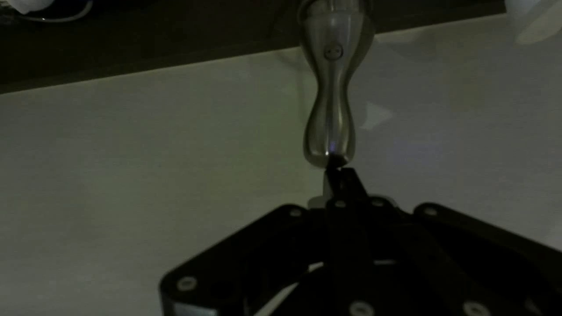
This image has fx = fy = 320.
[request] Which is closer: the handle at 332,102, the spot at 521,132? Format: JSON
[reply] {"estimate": "handle at 332,102"}
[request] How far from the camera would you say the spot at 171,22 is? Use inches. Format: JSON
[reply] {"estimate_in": 13.5}
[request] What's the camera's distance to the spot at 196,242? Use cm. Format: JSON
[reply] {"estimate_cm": 31.0}
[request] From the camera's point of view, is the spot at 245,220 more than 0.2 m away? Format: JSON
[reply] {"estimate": true}
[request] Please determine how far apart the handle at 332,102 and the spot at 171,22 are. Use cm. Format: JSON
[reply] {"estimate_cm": 24.5}
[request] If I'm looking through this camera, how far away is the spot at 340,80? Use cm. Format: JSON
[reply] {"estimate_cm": 18.5}
